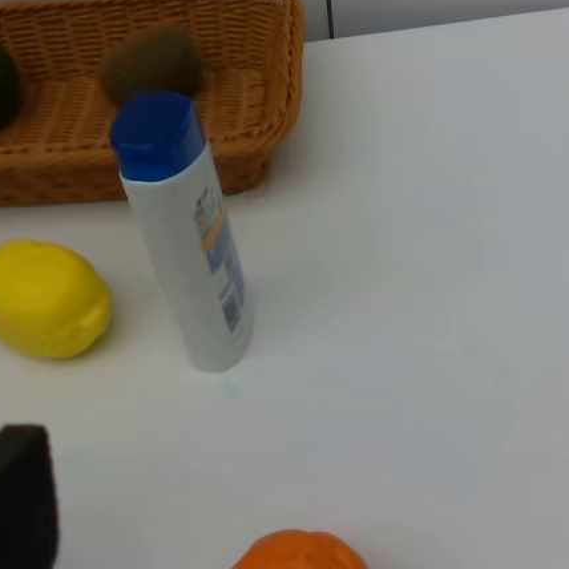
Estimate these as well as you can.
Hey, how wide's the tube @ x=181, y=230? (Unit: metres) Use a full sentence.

The tube @ x=181, y=230 is approximately 0.042 m in width.

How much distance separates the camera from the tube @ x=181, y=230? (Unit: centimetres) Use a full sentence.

In this image, the depth of the tube @ x=181, y=230 is roughly 37.9 cm.

